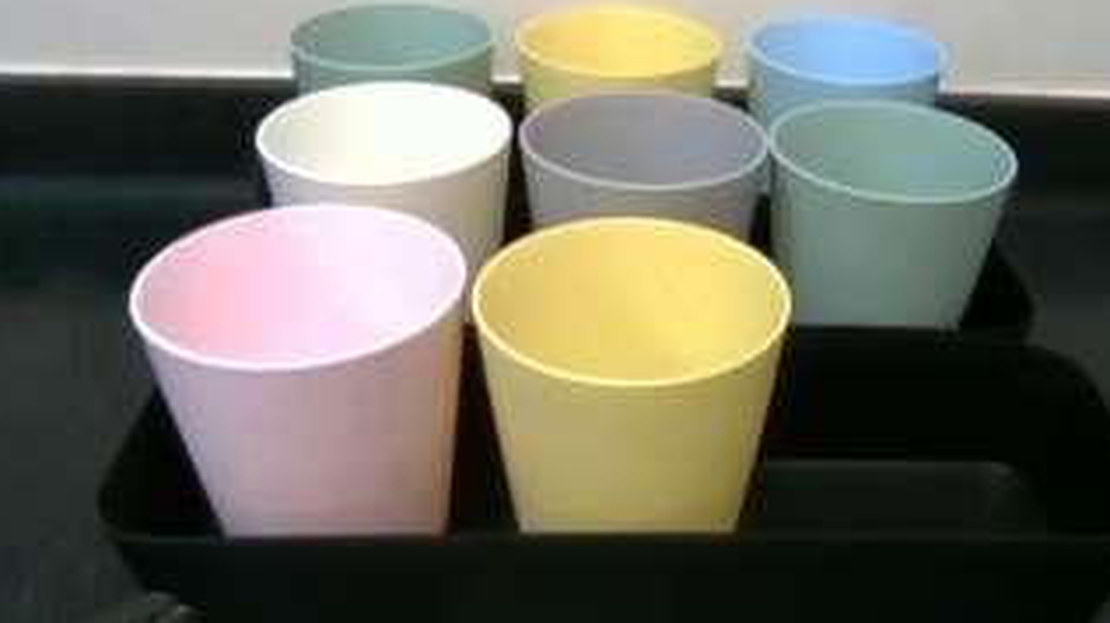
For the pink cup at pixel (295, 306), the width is 6.4 cm.
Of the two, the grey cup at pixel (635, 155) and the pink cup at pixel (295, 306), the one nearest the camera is the pink cup.
